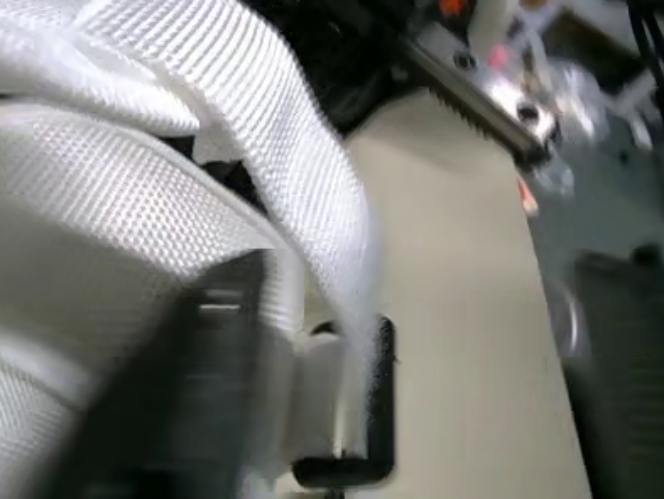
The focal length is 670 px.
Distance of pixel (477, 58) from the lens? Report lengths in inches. Depth: 6.3 inches.
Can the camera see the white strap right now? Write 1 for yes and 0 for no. 1
